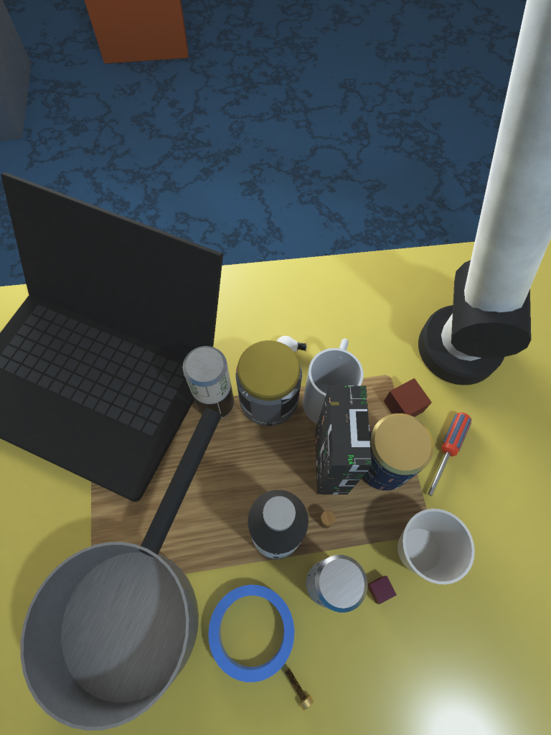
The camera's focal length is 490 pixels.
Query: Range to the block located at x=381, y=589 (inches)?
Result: 22.9
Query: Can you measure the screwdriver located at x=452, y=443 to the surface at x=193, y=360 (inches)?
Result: 14.3
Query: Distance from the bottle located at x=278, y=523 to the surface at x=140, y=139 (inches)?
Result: 69.5
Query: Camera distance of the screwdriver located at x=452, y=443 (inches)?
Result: 25.9
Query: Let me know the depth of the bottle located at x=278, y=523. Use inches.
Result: 17.5
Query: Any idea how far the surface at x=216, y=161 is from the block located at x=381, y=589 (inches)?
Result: 63.2
